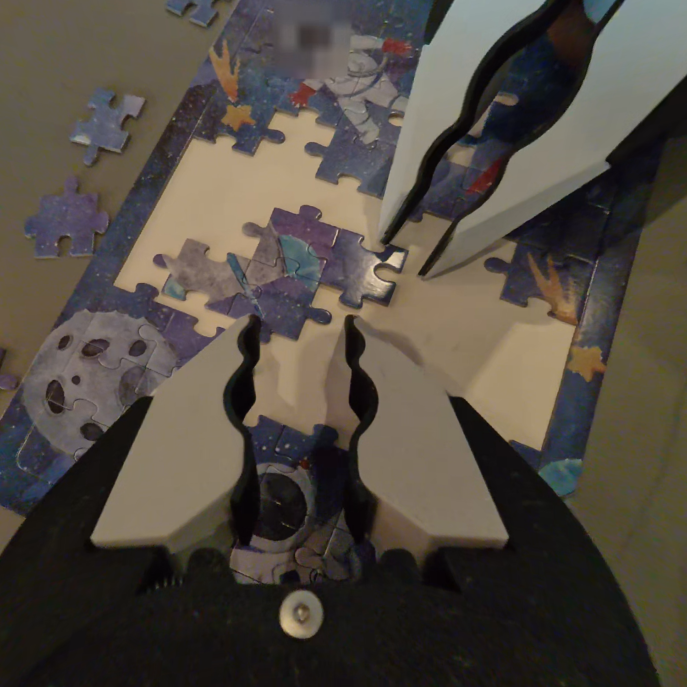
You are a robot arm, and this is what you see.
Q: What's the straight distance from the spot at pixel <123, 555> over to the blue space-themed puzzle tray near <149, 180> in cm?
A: Straight line: 16.6 centimeters.
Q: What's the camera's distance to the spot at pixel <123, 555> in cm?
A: Estimated at 5.5 centimeters.
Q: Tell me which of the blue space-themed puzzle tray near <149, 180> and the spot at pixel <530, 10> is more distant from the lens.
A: That's the blue space-themed puzzle tray near <149, 180>.
